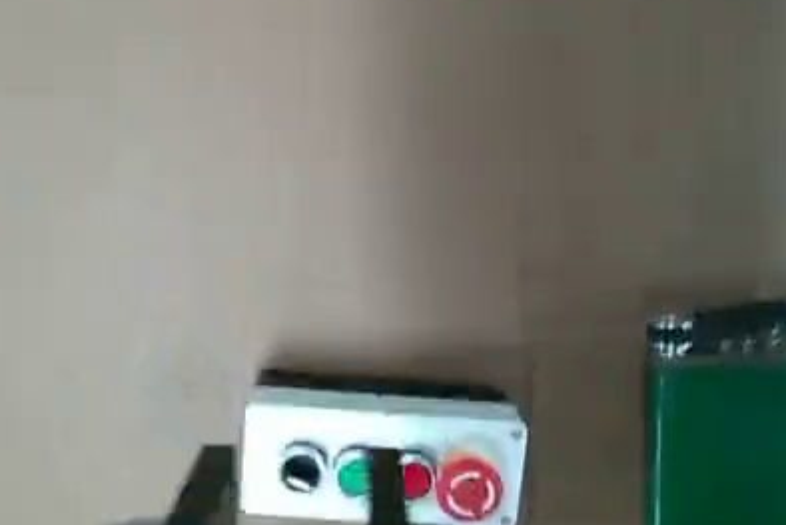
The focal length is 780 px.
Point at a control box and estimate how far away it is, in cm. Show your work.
Position in the image: (312, 426)
Edge pixels: (242, 442), (523, 460)
Size in the image = √((523 - 242)² + (460 - 442)²) = 282 px
Real size ≈ 17.0 cm
Depth = focal length · real size / size in the image = 780 · 17.0 / 282 = 47.0 cm
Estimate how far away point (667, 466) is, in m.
0.478
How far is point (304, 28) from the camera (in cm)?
49.1
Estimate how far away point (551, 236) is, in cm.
51.6
